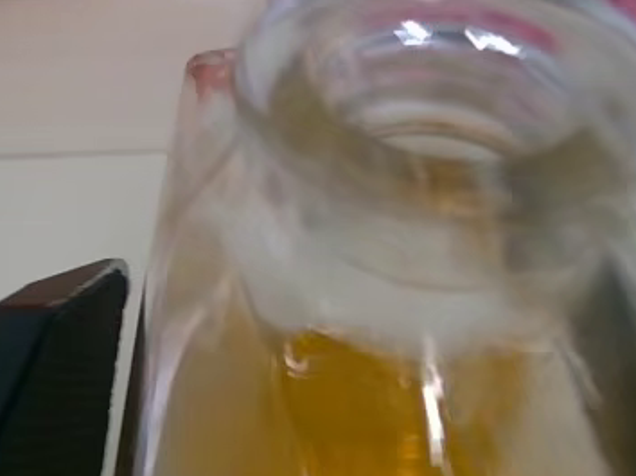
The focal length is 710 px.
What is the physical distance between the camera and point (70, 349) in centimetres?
7.1

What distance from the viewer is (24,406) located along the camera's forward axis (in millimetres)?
60

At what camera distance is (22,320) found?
6.9cm

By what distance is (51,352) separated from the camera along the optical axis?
6.6 centimetres

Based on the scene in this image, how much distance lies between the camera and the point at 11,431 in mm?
58

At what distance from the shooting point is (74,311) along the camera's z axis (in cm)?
7.3

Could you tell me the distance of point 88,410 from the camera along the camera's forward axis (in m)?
0.075
